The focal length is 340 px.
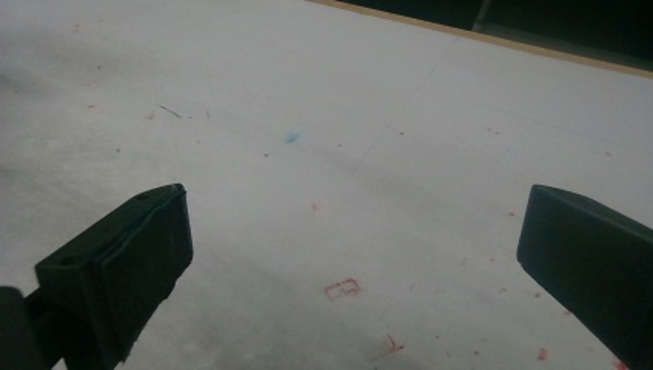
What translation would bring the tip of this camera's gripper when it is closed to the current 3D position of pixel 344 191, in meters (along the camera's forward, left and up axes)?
(0.065, -0.001, 0.003)

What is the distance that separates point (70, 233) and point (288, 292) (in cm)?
10.1

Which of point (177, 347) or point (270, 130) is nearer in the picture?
point (177, 347)

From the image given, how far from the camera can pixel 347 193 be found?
177 millimetres

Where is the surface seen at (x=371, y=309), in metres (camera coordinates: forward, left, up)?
(0.130, -0.018, -0.048)

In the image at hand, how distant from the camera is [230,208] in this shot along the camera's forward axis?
0.164 meters

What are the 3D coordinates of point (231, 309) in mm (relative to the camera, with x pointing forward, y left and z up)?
(126, 36, -47)

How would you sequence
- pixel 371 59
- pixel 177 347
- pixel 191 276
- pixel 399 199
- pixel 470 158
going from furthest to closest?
1. pixel 371 59
2. pixel 470 158
3. pixel 399 199
4. pixel 191 276
5. pixel 177 347

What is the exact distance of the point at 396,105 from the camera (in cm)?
25.0

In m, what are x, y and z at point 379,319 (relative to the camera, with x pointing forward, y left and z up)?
(0.127, -0.020, -0.051)

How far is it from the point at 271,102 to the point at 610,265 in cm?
21.3

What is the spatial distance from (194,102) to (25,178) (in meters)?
0.105

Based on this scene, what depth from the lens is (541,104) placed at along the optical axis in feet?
0.882

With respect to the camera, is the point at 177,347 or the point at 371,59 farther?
the point at 371,59

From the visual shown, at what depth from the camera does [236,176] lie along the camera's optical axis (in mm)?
181

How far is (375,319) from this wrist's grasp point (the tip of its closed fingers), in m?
0.048

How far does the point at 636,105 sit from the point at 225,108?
0.333 meters

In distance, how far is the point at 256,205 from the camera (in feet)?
0.544

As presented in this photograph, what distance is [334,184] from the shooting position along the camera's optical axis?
18.1 centimetres

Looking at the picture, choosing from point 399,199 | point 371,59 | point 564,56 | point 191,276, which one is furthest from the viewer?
point 564,56

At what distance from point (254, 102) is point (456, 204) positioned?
0.501 feet

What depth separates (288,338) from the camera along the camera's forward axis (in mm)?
119

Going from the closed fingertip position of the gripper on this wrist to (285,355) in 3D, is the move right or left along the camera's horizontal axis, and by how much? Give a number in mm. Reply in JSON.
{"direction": "left", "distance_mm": 23}

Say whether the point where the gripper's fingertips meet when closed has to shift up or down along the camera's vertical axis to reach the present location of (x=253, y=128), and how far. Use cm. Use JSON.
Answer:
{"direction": "up", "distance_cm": 4.2}

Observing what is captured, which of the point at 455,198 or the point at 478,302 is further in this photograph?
the point at 455,198

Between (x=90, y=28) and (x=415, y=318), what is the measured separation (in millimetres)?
388

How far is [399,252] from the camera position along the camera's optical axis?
15.1 centimetres
